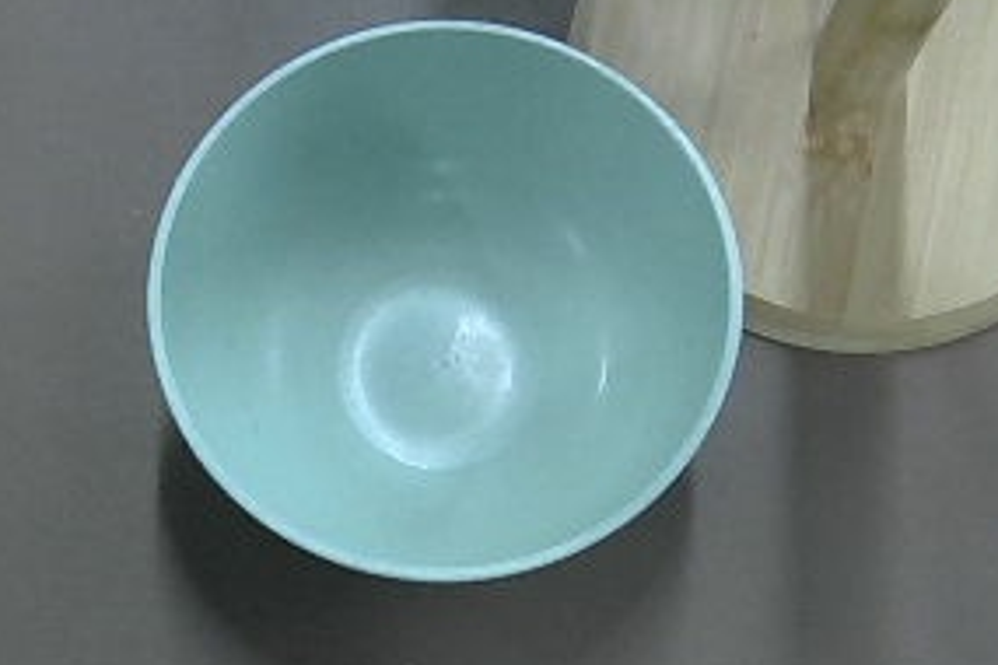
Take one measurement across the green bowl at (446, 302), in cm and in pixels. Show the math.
Actual span ≈ 13.4 cm
Edges: (148, 301), (740, 301)
Apparent span = 740 - 148 = 592 px
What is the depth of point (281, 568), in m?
0.413
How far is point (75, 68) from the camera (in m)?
0.442
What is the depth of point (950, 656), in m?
0.403
